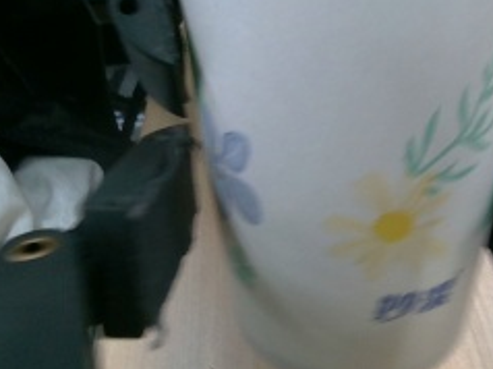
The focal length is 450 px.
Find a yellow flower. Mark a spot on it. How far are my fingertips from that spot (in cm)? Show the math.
Where the fingertips would meet: at (330, 156), depth ≈ 11.2 cm
Yellow flower: at (392, 239), depth ≈ 7.3 cm
Forward = object depth − fingertip depth = 7.3 − 11.2 = -3.9 cm
Right of the fingertips ≈ 0.7 cm
Down from the fingertips ≈ 1.1 cm
Total distance = √(forward² + right² + down²) = √((-3.9)² + 0.7² + 1.1²) = 4.1 cm
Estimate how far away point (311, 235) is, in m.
0.07
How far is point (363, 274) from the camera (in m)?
0.07
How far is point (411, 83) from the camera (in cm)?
6.2
